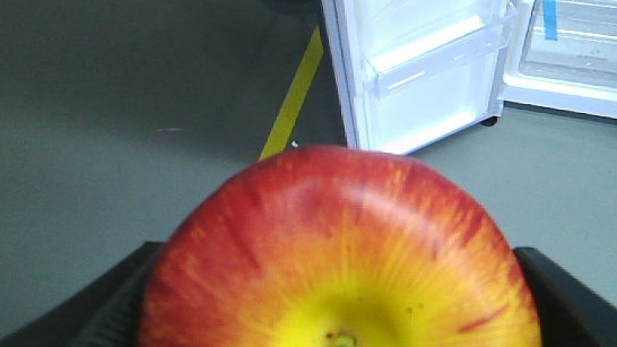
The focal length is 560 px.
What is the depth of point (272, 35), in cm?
164.9
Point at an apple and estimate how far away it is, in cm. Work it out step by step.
Pixel: (340, 294)
Opposite edges: (145, 291), (529, 291)
Size in pixels = 529 - 145 = 384 px
Actual size ~ 6.5 cm
Distance = focal length * actual size / size in pixels = 560 * 6.5 / 384 = 9.5 cm
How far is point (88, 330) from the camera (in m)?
0.08
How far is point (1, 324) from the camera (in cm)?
125.9
